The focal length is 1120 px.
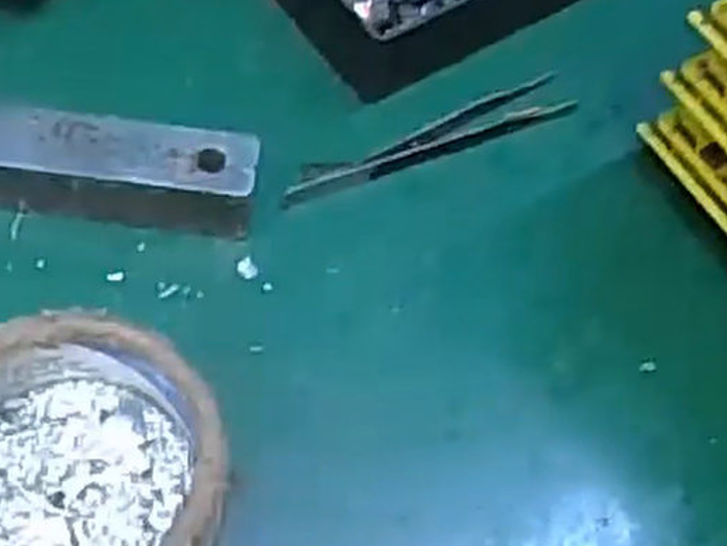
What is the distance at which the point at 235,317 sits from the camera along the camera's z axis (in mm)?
365

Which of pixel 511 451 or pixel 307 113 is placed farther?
pixel 307 113

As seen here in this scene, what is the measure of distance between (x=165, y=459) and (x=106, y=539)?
0.030m

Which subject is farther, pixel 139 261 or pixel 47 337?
pixel 139 261

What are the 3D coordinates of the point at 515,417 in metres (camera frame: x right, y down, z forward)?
(0.048, 0.046, 0.362)

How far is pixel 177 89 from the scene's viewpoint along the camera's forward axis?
40.9cm

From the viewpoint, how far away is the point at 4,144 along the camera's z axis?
1.176 feet

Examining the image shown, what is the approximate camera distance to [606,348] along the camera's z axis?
0.379m

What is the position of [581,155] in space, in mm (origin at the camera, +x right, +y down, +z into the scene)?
(78, -42, 418)

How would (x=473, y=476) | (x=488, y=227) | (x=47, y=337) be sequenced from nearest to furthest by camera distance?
(x=47, y=337), (x=473, y=476), (x=488, y=227)

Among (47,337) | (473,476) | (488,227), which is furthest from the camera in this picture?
(488,227)

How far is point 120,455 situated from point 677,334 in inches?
7.36

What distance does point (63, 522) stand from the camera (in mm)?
312

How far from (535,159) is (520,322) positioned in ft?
0.217

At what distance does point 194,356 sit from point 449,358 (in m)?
0.083

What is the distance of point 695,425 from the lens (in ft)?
1.202

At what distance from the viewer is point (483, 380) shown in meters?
0.366

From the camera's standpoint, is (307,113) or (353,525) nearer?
(353,525)

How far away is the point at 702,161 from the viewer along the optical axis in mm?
390

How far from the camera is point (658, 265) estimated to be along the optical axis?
39.6 cm

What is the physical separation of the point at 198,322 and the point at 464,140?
0.119m

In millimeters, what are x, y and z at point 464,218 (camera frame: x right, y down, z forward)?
(35, -18, 397)

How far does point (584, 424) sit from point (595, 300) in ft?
0.154
